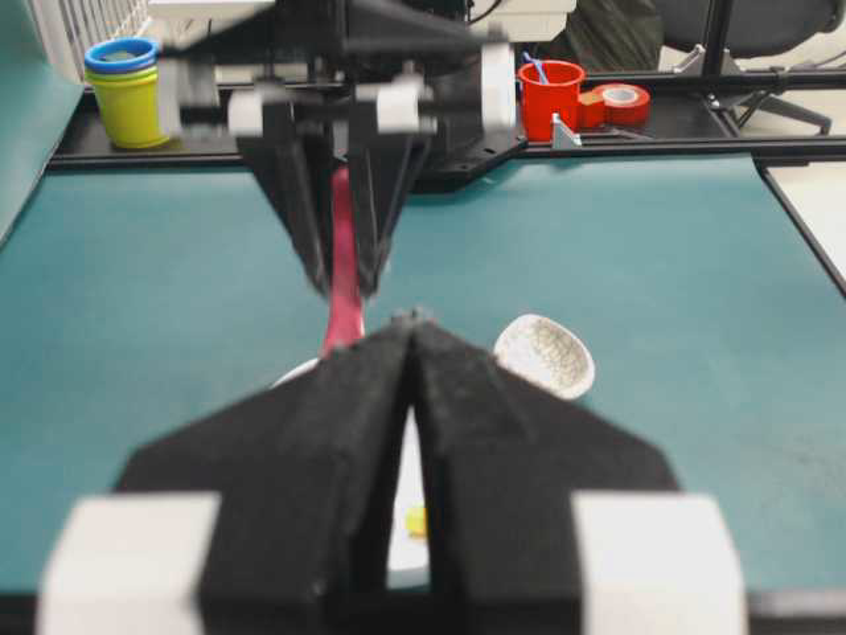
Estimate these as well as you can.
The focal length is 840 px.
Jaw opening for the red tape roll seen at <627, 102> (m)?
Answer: Roughly 0.05 m.
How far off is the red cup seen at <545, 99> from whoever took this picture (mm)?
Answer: About 853 mm.
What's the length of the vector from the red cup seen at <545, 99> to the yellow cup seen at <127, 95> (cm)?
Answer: 41 cm
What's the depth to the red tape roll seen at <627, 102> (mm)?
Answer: 892 mm.
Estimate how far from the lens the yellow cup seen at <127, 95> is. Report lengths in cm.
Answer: That's 82 cm.
